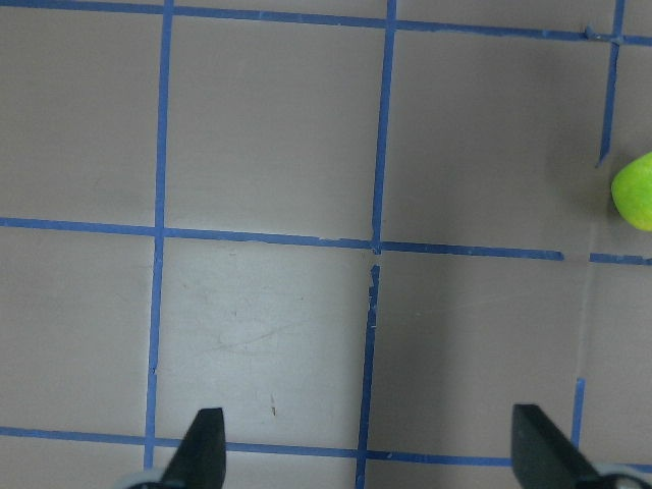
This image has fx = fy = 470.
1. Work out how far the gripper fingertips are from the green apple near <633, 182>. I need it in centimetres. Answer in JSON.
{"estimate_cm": 44.4}
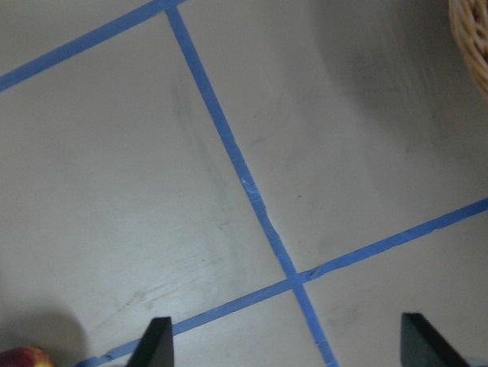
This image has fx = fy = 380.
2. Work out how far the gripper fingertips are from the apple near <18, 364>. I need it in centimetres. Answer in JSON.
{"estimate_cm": 25.8}
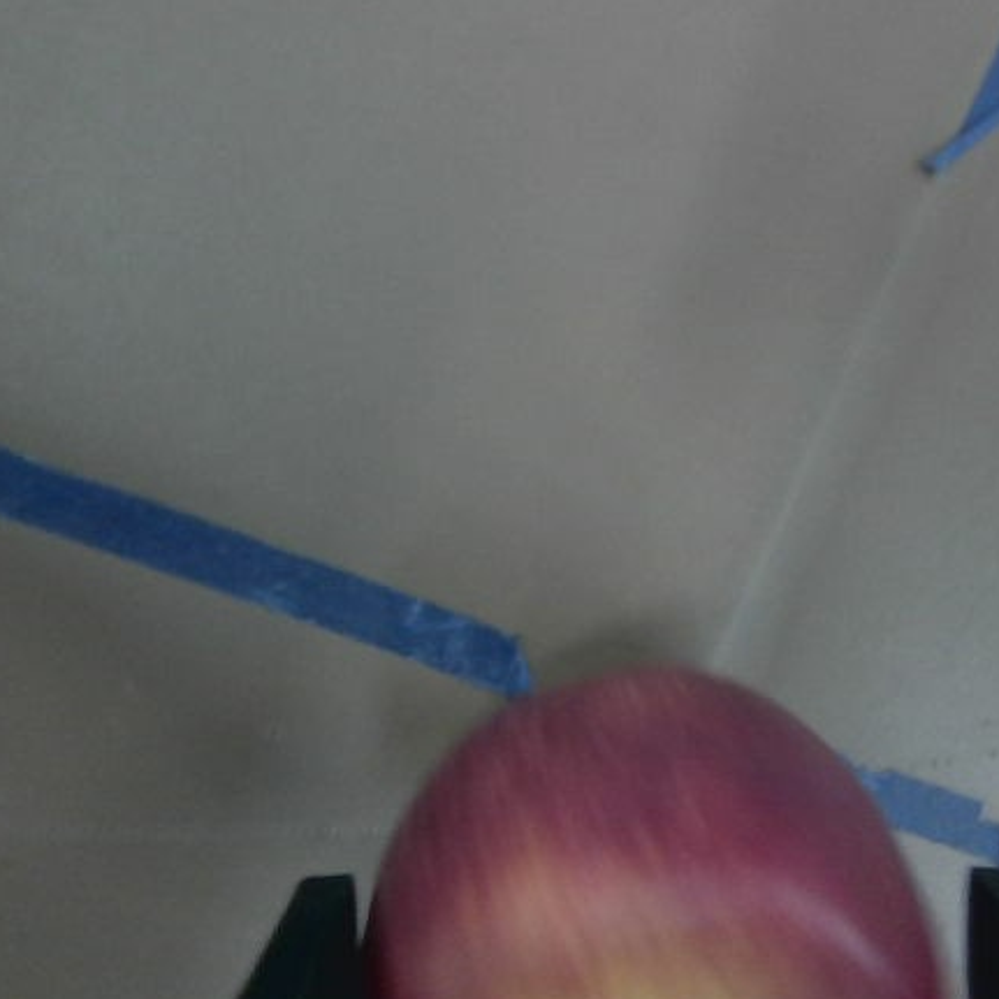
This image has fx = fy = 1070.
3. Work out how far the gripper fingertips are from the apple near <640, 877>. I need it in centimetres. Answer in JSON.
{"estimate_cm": 4.0}
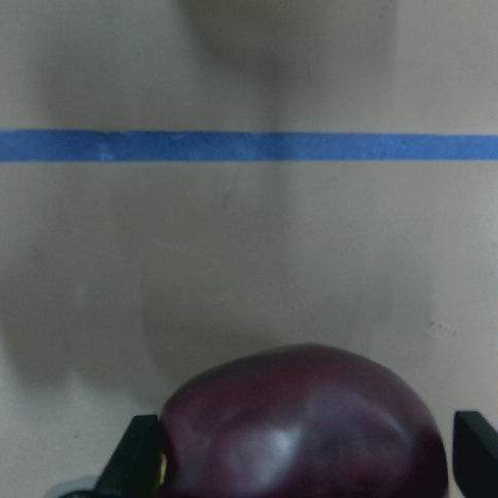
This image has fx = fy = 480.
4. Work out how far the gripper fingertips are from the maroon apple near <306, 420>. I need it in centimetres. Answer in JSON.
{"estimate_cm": 2.2}
